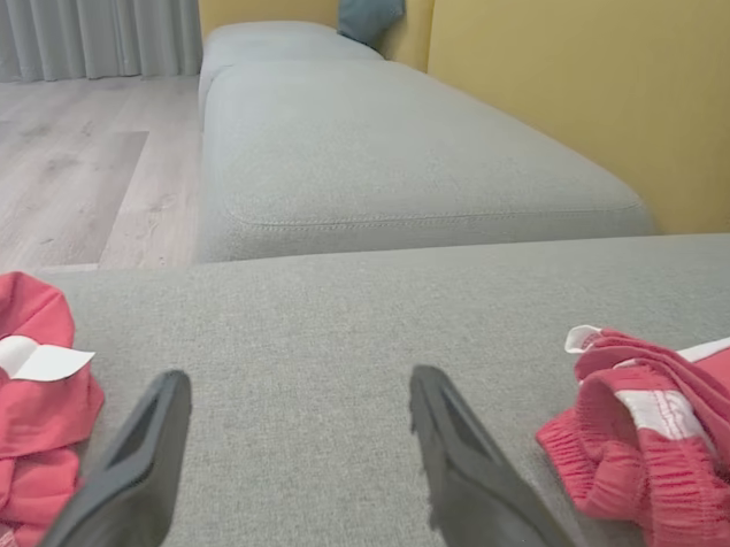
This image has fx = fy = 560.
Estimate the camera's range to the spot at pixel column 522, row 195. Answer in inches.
28.1
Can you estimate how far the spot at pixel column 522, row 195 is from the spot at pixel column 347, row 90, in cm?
55.4
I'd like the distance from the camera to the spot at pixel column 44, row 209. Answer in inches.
59.8
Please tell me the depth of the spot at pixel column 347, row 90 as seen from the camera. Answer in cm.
114.6
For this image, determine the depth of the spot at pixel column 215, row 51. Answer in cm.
195.1
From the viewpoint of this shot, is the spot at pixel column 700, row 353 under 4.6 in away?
No.
